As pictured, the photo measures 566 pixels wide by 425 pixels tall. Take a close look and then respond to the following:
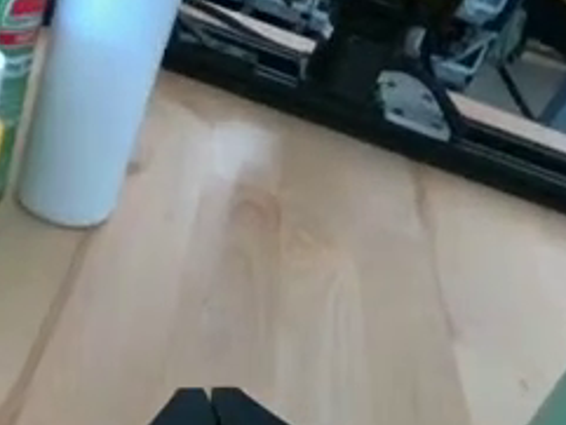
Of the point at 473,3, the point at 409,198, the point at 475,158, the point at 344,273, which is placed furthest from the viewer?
the point at 473,3

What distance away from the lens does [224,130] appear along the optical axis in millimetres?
509

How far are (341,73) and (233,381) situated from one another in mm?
307

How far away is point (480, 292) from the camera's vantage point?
46.0 cm

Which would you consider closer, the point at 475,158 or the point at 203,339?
the point at 203,339

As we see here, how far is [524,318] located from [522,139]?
0.24 meters

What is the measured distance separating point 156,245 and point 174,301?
41 mm

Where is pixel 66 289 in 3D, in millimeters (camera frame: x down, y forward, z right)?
(33, 317, -92)

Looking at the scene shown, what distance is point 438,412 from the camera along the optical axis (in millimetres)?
353

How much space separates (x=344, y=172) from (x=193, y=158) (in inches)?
4.39

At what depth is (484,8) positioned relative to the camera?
2034mm

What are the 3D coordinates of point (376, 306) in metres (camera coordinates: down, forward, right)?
(0.049, 0.405, 0.046)

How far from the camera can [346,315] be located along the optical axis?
1.273ft

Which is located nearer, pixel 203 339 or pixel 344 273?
pixel 203 339

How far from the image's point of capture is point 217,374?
313 mm

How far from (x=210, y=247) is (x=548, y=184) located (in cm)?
31.0

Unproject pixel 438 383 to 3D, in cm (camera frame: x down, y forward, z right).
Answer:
(8.1, 37.2, 7.1)

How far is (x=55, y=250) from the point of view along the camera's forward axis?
33.7cm

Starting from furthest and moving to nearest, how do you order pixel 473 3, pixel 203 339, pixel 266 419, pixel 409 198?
pixel 473 3 → pixel 409 198 → pixel 203 339 → pixel 266 419

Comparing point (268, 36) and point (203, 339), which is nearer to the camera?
point (203, 339)

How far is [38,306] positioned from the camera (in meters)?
0.30

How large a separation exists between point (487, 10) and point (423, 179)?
5.224 feet

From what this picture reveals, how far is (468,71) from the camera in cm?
212.5
